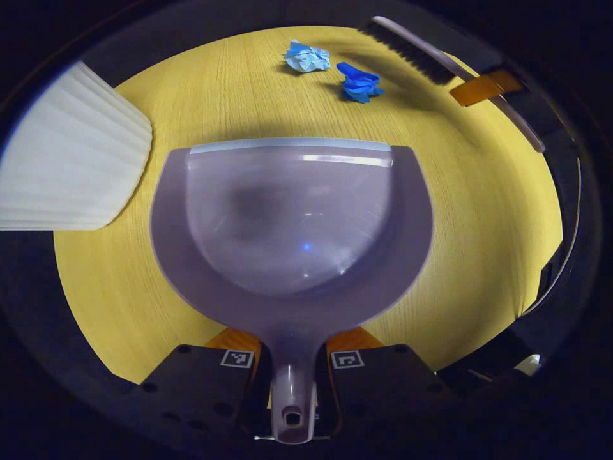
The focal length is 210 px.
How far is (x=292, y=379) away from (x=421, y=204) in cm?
15.1

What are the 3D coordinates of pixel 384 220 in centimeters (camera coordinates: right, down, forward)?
(5.9, -0.8, 14.5)

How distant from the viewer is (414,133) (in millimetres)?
191

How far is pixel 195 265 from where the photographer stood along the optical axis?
125 millimetres

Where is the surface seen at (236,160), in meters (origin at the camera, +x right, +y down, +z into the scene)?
(-0.051, -0.058, 0.136)

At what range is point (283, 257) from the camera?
0.459ft

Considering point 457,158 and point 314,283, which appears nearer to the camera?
point 314,283

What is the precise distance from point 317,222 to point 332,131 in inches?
4.76

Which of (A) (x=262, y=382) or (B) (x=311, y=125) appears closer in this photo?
(A) (x=262, y=382)

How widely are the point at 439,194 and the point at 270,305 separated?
0.206 m

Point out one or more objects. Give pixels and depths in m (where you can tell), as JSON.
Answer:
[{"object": "dustpan", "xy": [292, 223], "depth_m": 0.143}, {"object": "white ribbed bin", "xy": [71, 169]}]

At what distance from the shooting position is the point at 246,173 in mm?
139

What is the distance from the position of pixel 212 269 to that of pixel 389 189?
0.484 feet

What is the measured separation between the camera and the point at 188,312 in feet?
0.533

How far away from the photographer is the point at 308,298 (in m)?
0.128

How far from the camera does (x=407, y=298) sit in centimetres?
17.5

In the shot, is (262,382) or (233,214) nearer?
(262,382)

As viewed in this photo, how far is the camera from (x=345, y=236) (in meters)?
0.144
